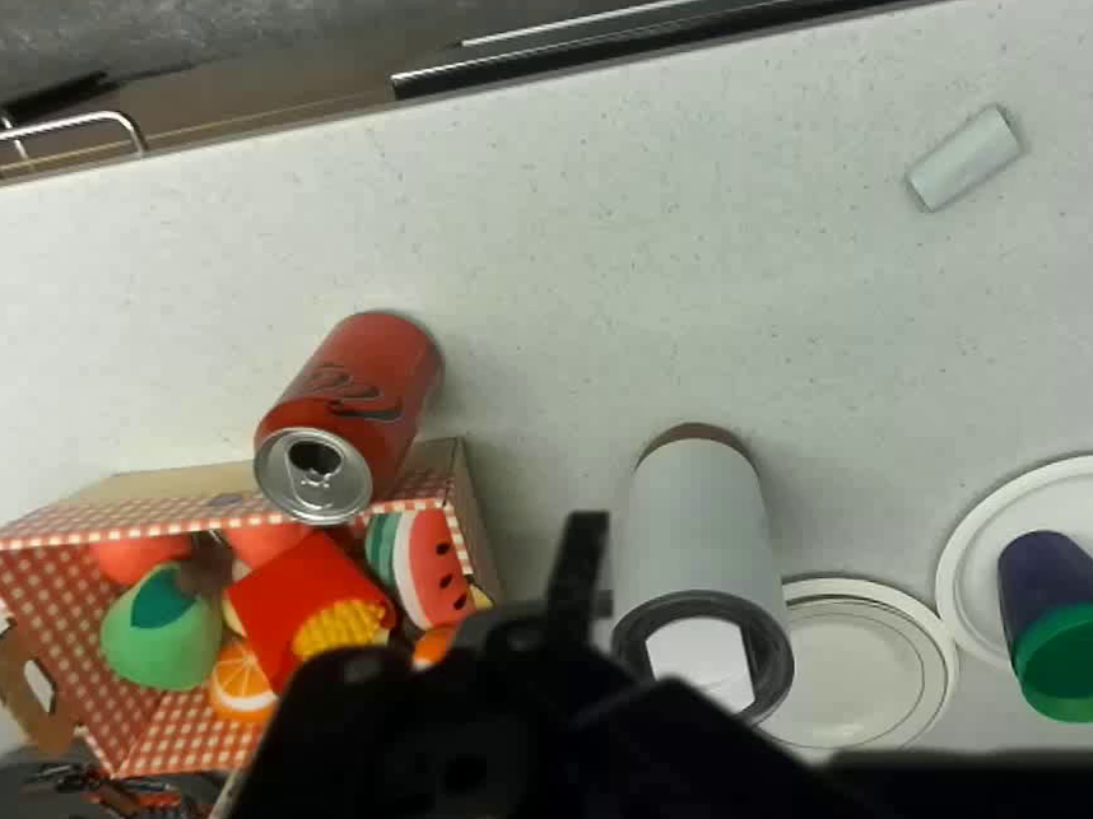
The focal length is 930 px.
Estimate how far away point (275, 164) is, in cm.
49.0
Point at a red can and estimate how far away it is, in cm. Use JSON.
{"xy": [339, 424], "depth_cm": 42.9}
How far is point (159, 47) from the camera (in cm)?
135.9
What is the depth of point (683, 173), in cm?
48.8
